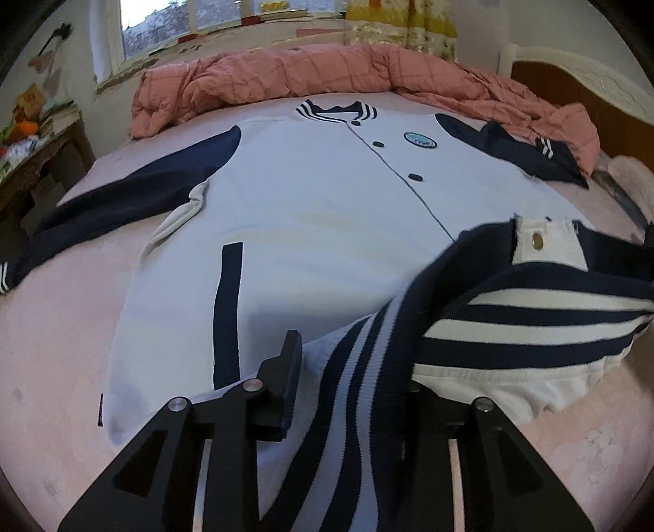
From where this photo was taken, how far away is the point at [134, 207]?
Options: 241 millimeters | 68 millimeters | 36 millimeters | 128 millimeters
241 millimeters
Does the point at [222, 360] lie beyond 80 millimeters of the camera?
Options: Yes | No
Yes
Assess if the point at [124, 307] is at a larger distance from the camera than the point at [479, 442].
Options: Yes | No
Yes
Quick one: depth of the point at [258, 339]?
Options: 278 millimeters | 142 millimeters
142 millimeters
